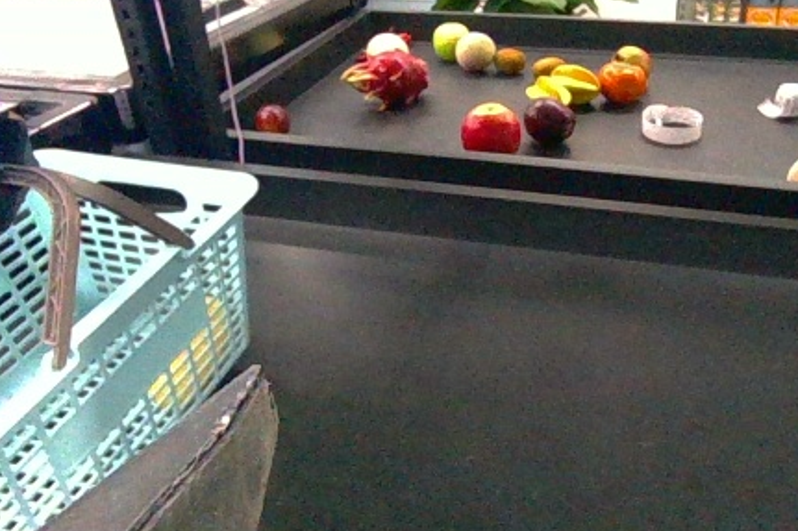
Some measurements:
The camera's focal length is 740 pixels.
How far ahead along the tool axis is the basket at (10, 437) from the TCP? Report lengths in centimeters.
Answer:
22.0 cm
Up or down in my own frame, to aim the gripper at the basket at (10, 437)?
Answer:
down
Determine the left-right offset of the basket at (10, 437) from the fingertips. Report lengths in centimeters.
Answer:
28.7 cm to the left
